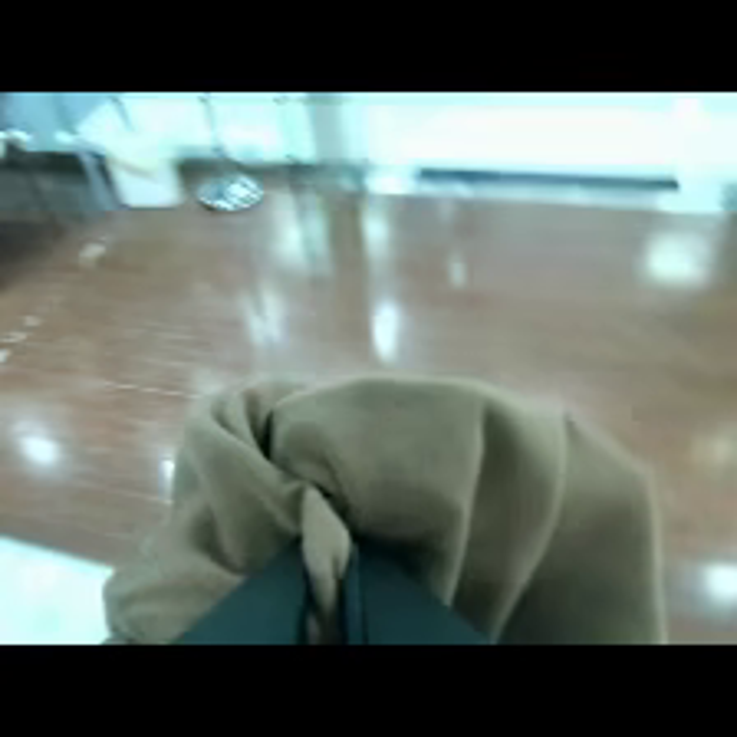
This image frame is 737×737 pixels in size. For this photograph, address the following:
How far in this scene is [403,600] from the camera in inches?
5.97

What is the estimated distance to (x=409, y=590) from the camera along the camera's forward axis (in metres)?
0.153
